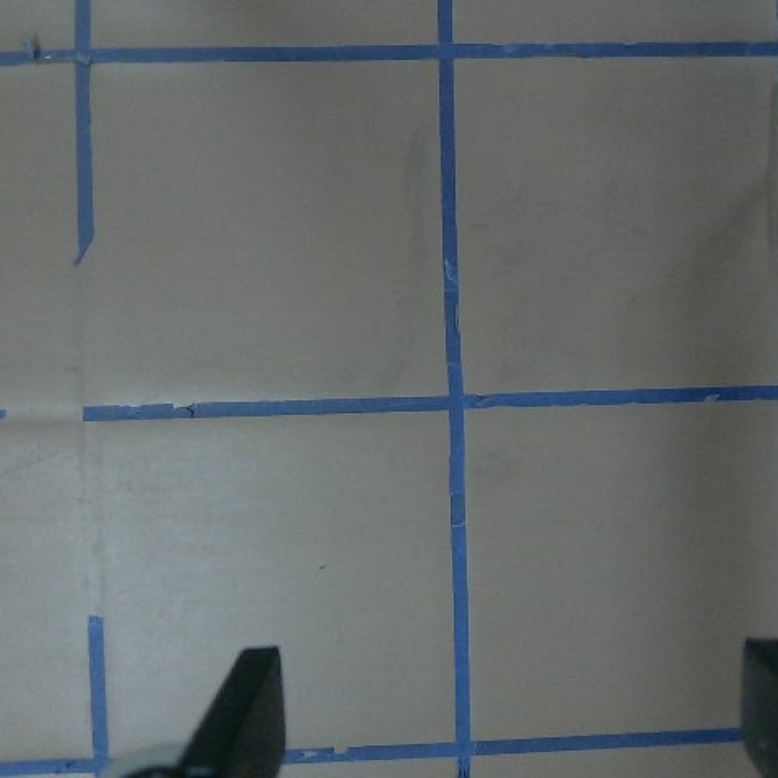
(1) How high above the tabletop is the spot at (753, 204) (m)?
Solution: 0.000m
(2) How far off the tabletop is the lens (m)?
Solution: 0.515m
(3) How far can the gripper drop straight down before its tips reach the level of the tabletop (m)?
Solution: 0.358m
